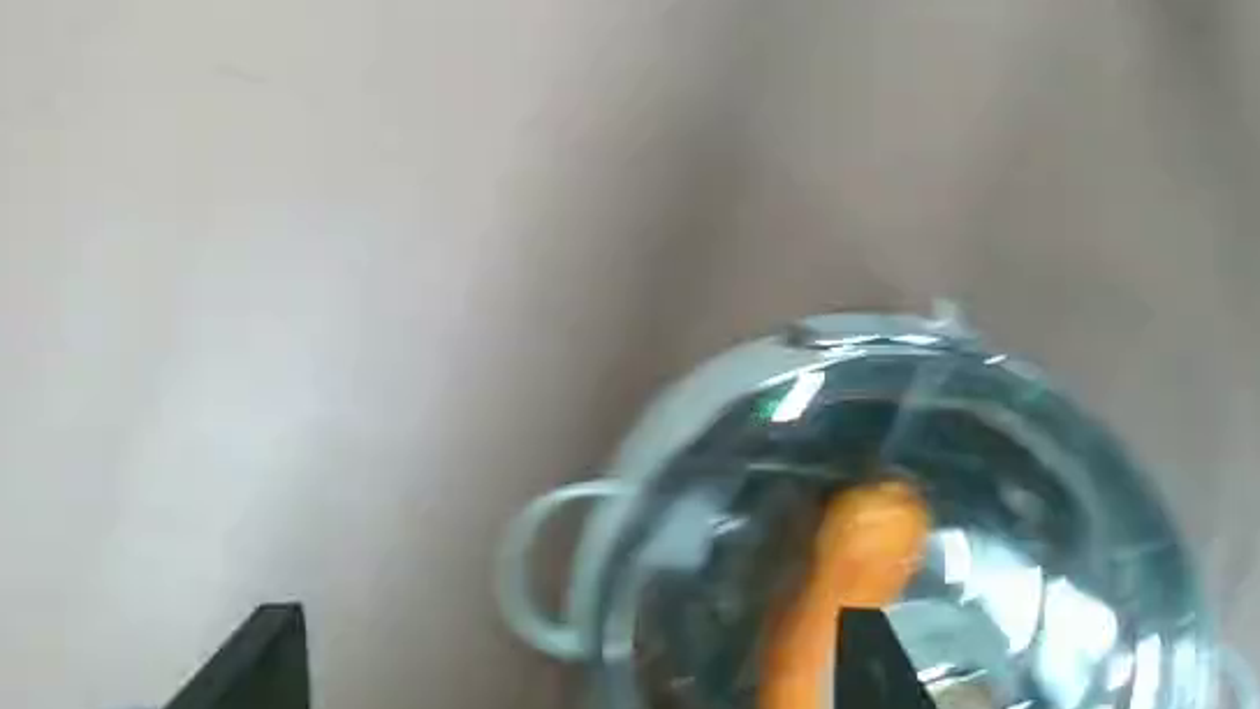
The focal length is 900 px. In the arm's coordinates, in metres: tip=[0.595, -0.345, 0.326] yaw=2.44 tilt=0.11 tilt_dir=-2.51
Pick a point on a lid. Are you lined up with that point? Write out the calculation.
Lid: pixel (911, 476)
Going straight down, the gripper lands at: (603, 413)
Offset right in the picture: about 0.137 m
Offset up in the picture: about -0.020 m
Picture right, in the arm's axes = (cos(yaw), sin(yaw)) = (cos(2.44), sin(2.44)) = (-0.764, 0.645)
Picture up, in the arm's axes = (-sin(yaw), cos(yaw)) = (-0.645, -0.764)
Move = offset right * picture right + offset up * picture up = 0.137 * (-0.764, 0.645) + (-0.020) * (-0.645, -0.764) = (-0.092, 0.104) m
New position = tip + move = (0.595, -0.345) + (-0.092, 0.104) = (0.503, -0.241) m
Distance to move = sqrt((-0.092)^2 + 0.104^2) = 0.139 m
Lined up (within 0.02 m)? 0.139 >= 0.02, so no
